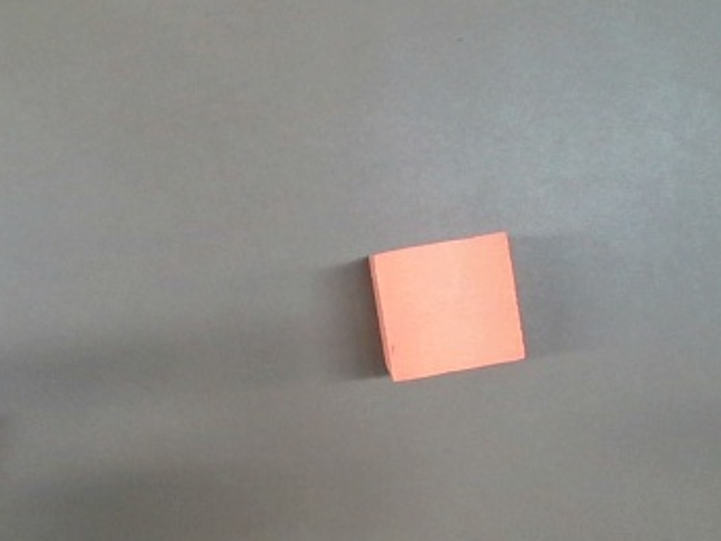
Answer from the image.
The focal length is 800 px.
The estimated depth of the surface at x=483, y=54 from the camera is 42.5 cm.
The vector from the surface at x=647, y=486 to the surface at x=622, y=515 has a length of 2.0 cm.
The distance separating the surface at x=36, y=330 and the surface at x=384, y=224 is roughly 19.5 cm.
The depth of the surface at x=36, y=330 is 42.3 cm.
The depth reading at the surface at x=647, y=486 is 43.0 cm.
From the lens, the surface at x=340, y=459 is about 42.7 cm away.
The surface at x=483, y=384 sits 42.8 cm from the camera.
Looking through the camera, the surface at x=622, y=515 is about 43.0 cm away.
